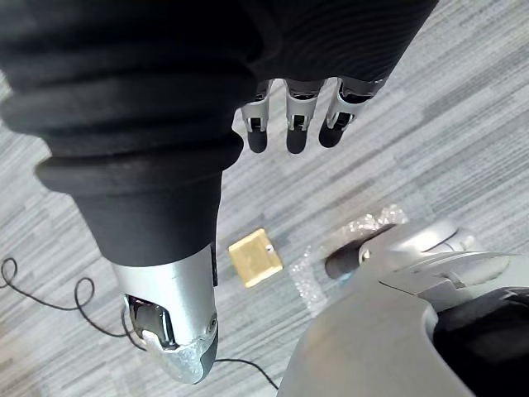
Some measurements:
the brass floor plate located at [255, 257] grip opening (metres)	0.120
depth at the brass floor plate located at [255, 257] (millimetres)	653
